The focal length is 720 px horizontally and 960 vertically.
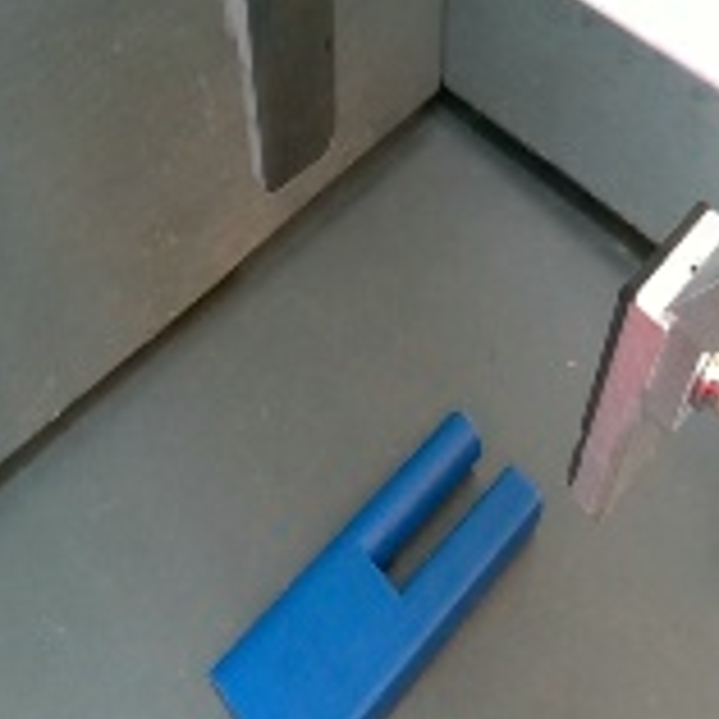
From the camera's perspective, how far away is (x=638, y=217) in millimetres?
282

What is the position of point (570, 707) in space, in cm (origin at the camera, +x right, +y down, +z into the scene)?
(6.1, 7.6, 20.0)

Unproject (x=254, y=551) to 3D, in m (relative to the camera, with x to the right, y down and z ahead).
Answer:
(-0.033, 0.046, 0.227)

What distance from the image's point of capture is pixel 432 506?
0.224 metres

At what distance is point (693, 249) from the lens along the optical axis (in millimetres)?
107

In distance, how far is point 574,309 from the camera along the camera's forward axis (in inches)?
10.84

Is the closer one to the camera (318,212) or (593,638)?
(593,638)

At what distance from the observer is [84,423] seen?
25.2 centimetres

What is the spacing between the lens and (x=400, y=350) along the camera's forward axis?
0.875 feet

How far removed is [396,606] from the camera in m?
0.200

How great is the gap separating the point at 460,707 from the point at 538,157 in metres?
0.191

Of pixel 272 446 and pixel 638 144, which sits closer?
pixel 272 446

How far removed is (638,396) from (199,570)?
0.502ft

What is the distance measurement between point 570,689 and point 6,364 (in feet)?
0.632

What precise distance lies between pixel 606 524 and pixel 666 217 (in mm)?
102

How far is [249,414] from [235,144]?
79 millimetres

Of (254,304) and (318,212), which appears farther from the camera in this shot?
(318,212)

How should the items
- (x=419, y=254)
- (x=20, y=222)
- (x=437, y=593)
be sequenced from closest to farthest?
(x=437, y=593) < (x=20, y=222) < (x=419, y=254)

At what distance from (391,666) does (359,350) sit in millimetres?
100

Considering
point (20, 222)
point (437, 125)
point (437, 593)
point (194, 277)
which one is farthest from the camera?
point (437, 125)

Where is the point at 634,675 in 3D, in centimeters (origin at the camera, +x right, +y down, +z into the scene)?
(8.2, 7.0, 20.4)

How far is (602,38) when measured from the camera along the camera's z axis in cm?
29.3

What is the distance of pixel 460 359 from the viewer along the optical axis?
0.867 ft
